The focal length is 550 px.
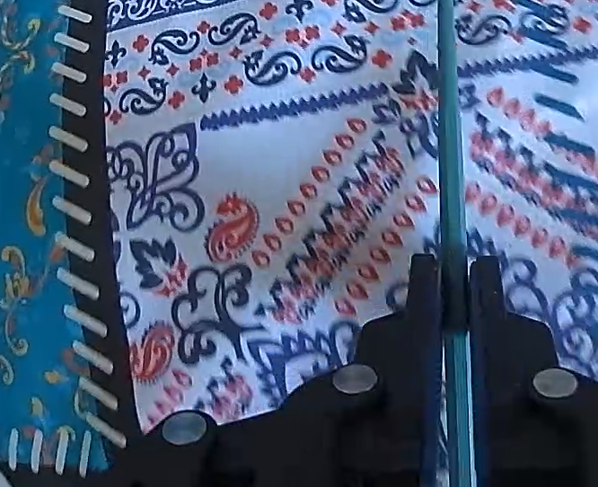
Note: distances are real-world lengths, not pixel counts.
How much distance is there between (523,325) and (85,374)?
0.386ft

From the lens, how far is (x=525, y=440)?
0.07 m

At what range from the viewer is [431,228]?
0.13 metres

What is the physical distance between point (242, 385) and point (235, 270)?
0.03 meters

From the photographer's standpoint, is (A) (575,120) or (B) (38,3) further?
(B) (38,3)

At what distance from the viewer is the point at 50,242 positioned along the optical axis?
5.95 inches

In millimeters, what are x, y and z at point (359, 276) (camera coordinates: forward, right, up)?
(136, 15, -8)

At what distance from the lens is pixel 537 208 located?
129mm

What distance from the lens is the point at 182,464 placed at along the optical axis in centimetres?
7.2

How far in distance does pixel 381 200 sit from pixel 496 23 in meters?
0.06

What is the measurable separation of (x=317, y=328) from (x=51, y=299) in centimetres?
7.8

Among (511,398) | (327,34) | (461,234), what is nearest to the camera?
(511,398)

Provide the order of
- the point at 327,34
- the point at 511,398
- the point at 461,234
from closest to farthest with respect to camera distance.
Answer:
the point at 511,398 → the point at 461,234 → the point at 327,34

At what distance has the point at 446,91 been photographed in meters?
0.13

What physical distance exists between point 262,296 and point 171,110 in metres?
0.06

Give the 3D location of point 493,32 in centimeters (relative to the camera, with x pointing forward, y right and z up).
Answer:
(13.2, 5.0, 5.6)

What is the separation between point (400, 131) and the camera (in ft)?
0.44

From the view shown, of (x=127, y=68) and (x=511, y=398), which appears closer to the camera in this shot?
(x=511, y=398)

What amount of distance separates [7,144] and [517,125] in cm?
15.2

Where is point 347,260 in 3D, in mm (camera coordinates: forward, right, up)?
(136, 12, -4)

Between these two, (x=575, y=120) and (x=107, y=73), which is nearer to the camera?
(x=575, y=120)

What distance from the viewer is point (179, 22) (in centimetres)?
14.9

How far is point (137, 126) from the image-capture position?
149 millimetres
